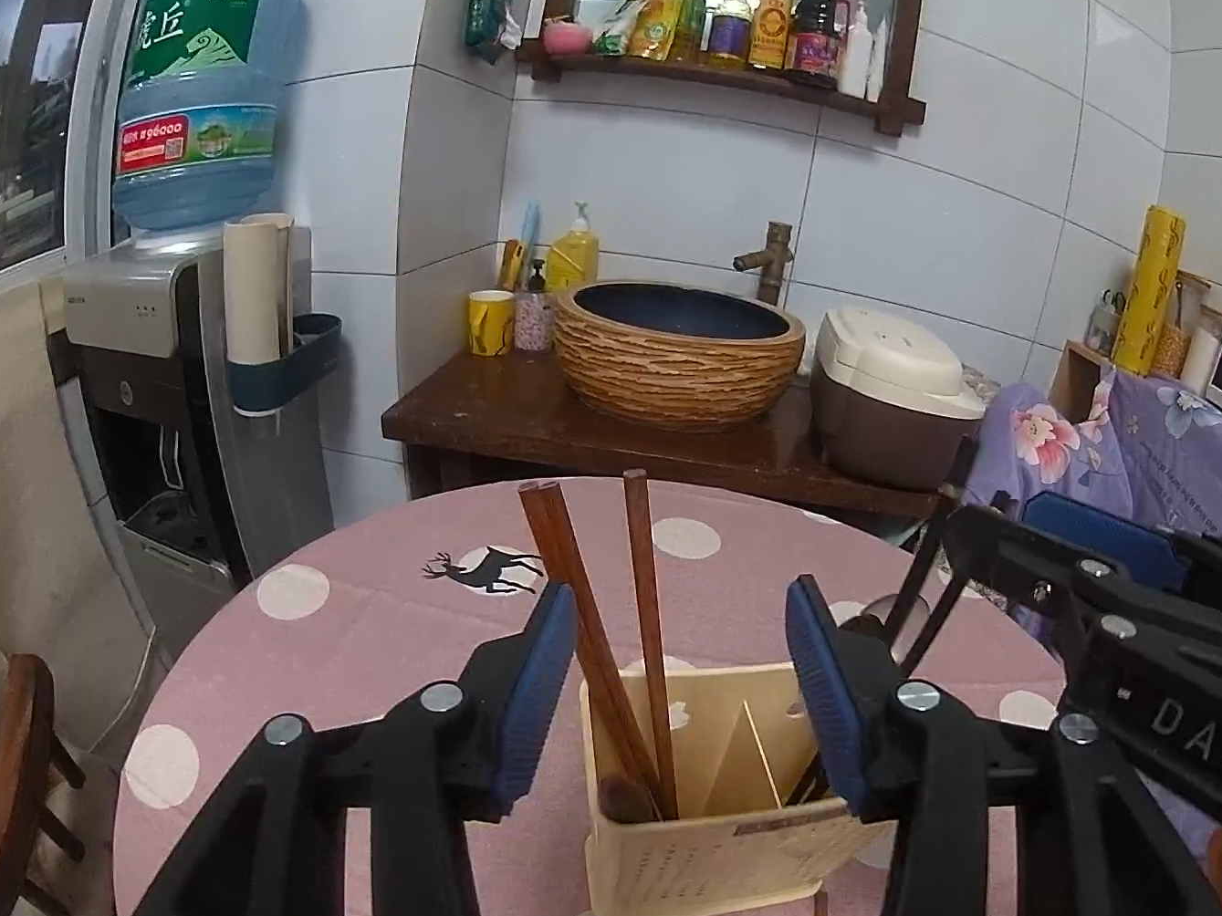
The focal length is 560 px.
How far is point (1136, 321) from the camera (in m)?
0.84
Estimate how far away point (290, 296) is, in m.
0.52
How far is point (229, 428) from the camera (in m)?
0.54
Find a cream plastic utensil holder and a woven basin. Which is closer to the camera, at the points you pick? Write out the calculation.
Cream plastic utensil holder: pixel (768, 854), depth ~ 18.2 cm
Woven basin: pixel (667, 356), depth ~ 68.3 cm
Comparison: 18.2 < 68.3
Closer: cream plastic utensil holder
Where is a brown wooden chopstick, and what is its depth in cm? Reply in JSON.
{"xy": [636, 487], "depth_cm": 18.8}
